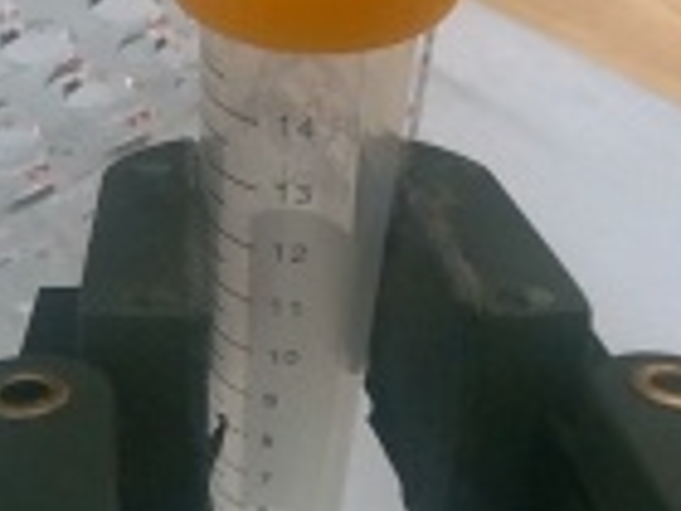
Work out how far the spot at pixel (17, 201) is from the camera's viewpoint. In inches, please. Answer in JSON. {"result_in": 7.5}
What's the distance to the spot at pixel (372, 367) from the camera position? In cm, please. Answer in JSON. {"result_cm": 9.6}
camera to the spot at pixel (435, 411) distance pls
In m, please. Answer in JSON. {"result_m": 0.083}
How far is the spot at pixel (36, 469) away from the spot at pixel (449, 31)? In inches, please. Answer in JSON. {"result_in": 12.6}
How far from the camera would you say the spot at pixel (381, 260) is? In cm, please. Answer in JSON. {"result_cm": 8.8}
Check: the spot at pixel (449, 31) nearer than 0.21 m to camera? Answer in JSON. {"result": false}
